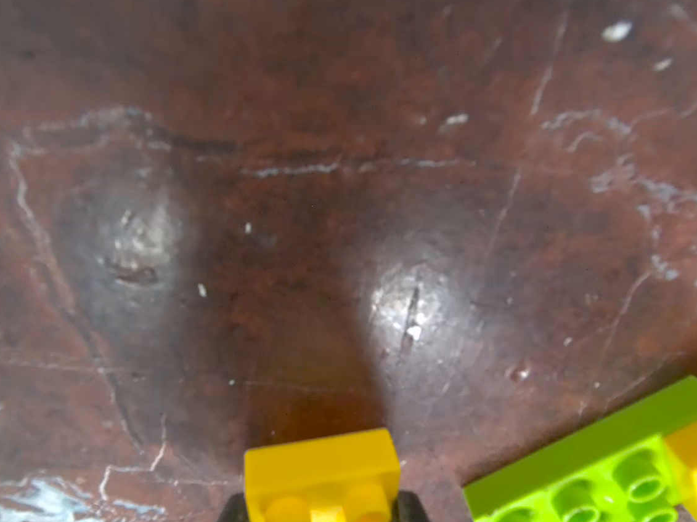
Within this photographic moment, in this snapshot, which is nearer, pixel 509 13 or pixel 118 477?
pixel 509 13

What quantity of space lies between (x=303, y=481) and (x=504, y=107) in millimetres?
74

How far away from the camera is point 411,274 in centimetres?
8.3

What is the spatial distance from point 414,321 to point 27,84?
7.7cm

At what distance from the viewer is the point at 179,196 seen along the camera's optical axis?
7.0 cm

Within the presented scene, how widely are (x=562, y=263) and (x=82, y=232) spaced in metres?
0.091

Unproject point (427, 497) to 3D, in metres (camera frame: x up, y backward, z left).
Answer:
(-0.062, -0.116, -0.022)

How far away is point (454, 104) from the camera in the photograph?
0.231ft

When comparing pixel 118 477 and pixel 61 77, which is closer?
pixel 61 77

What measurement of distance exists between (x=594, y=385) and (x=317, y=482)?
0.233 feet

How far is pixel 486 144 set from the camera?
74 millimetres

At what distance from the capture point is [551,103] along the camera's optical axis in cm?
7.2

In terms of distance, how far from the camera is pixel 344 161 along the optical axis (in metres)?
0.072

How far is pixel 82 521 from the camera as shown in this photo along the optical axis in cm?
10.3

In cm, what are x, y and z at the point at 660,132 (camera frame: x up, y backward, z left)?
(2.1, -7.7, -5.4)

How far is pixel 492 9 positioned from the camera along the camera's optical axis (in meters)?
0.065

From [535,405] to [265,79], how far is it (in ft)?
0.305

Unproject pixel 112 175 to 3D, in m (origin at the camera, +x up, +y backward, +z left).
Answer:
(0.013, -0.067, 0.039)

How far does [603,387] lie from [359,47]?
0.307ft

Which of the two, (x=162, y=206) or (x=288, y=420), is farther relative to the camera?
(x=288, y=420)

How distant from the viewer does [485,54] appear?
0.068 meters
